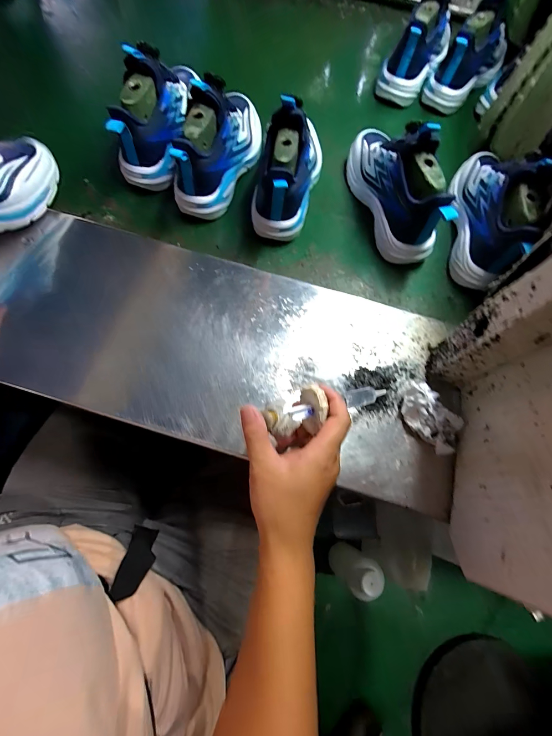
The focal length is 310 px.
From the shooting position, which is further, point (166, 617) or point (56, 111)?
point (56, 111)

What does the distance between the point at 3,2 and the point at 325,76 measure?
851 millimetres

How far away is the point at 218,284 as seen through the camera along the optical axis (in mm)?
406

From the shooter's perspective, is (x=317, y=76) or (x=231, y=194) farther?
(x=317, y=76)

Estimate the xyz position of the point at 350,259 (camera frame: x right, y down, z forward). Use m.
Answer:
(0.113, -0.164, 0.471)

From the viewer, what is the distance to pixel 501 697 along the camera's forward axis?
33.22 inches

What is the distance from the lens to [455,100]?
23.13 inches

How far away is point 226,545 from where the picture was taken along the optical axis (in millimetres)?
437

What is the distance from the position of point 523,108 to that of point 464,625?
1228mm

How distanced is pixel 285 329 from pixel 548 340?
0.252 meters

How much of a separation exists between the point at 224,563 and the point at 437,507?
0.925ft

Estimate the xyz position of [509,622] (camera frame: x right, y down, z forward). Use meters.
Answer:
(0.688, 0.751, 0.918)

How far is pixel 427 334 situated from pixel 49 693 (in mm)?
441

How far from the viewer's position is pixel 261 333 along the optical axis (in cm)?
38.3

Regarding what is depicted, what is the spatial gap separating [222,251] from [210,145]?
0.434 ft

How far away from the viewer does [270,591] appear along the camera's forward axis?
9.31 inches

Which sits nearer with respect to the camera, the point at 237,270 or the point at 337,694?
the point at 237,270

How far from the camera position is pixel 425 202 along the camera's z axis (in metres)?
0.390

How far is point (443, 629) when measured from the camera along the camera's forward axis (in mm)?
892

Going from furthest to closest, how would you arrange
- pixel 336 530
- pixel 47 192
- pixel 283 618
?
pixel 336 530, pixel 47 192, pixel 283 618

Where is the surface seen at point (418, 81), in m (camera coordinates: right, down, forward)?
(0.265, -0.532, 0.578)

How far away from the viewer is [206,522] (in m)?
0.459

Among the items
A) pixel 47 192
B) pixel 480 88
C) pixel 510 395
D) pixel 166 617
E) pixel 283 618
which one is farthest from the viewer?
pixel 480 88
